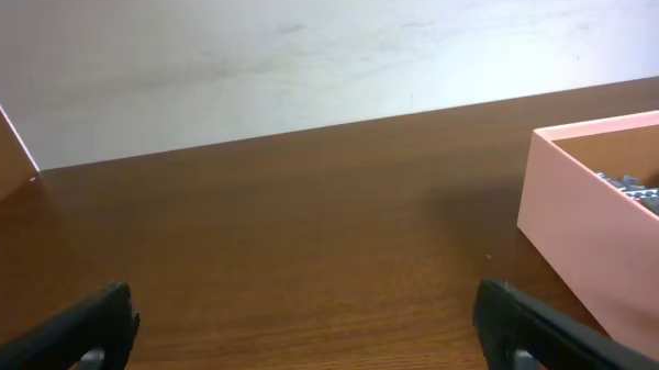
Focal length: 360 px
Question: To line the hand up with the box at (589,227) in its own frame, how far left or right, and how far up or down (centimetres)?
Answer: 18.7 centimetres to the right; 6.4 centimetres down

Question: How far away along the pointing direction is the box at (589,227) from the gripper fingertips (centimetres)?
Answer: 12.5 centimetres

